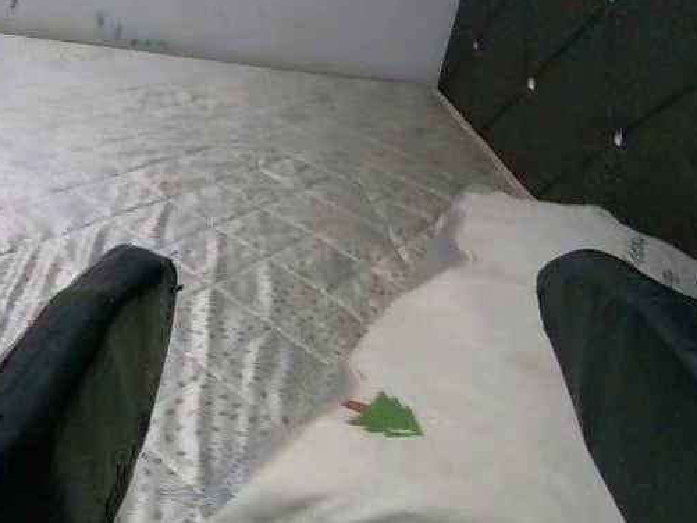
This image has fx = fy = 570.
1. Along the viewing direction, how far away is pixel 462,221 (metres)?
I'd estimate 0.668 meters.
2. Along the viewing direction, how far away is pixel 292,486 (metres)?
I'd estimate 0.373 meters.
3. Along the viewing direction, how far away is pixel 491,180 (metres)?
I'd estimate 1.048 meters.
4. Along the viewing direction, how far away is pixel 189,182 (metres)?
I'd estimate 0.836 meters.
